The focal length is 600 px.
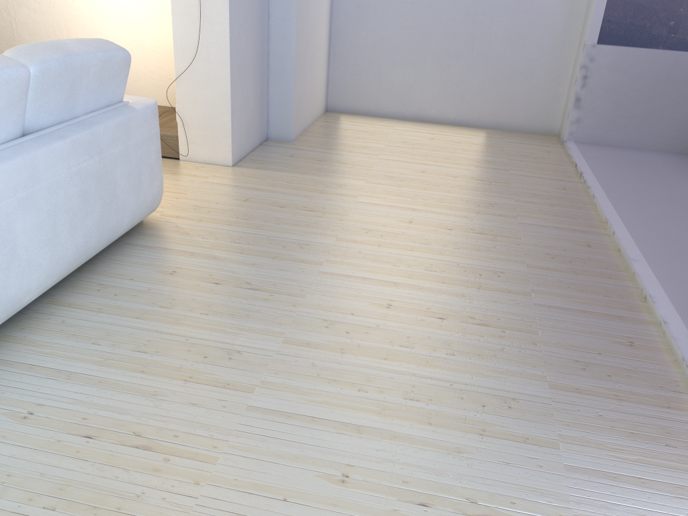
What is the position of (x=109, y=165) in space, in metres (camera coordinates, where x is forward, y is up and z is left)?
(2.37, 0.37, 0.93)

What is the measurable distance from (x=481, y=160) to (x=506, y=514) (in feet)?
10.3

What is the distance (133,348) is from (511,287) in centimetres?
153

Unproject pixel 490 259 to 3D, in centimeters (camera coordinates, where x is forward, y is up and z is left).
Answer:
(277, 0, -68)

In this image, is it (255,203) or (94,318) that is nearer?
(94,318)

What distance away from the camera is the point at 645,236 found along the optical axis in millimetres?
3056

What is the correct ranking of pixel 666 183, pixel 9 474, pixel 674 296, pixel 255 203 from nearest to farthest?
pixel 9 474, pixel 674 296, pixel 255 203, pixel 666 183

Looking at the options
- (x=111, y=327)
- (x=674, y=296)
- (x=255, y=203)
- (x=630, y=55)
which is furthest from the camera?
(x=630, y=55)

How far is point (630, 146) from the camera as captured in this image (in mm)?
4724

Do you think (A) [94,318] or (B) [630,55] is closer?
(A) [94,318]

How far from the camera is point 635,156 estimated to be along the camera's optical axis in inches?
176

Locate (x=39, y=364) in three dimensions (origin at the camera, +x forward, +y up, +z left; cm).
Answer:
(186, -33, 95)

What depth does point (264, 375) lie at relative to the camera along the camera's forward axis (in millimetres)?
1880

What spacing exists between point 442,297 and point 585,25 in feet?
10.8

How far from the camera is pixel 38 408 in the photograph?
1.68 m

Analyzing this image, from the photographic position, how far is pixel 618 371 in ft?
6.64

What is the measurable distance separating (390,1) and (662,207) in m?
2.76

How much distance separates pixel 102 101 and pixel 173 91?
1.98 metres

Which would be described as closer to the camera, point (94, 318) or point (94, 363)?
point (94, 363)

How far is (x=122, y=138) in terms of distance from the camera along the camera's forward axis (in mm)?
2441

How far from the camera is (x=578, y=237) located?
10.1 ft

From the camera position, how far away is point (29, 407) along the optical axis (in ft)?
5.52

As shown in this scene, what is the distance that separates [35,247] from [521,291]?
6.11ft
